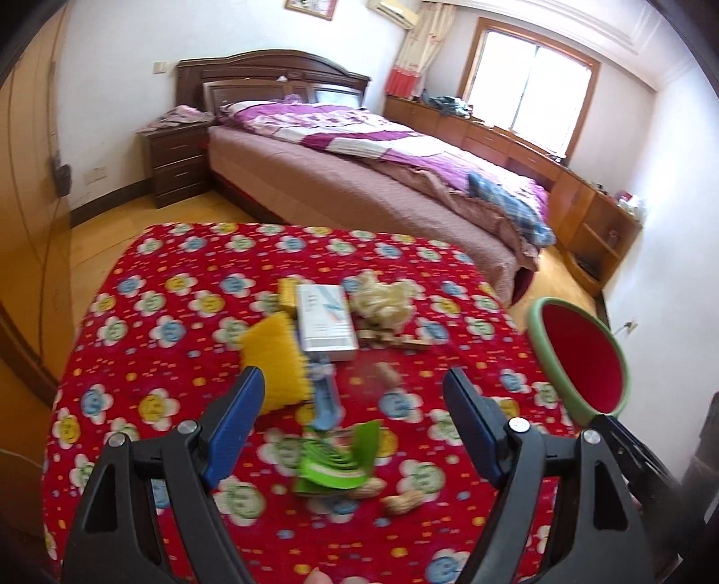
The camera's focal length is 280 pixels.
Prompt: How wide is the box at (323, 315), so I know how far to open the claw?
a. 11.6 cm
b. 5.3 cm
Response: b

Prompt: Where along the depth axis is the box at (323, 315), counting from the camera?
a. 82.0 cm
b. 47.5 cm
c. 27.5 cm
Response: c

